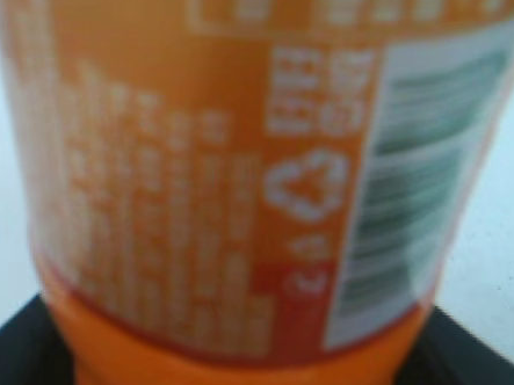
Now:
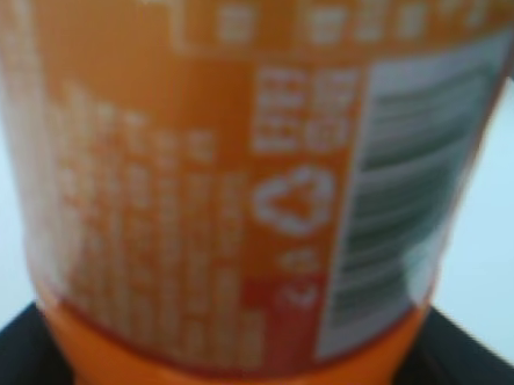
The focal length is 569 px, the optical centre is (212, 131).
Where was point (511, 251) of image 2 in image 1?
out of view
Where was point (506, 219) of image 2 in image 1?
out of view
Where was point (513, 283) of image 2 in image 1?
out of view
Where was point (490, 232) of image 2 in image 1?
out of view
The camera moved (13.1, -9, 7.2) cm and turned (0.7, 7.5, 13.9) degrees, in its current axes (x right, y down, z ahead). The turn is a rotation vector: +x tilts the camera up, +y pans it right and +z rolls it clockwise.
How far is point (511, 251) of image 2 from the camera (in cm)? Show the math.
Same point in image 1: out of view, so can't triangulate
Depth by eye ≈ 26.9 cm
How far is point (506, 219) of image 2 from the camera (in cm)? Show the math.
Same point in image 1: out of view, so can't triangulate
Depth by eye ≈ 28.6 cm
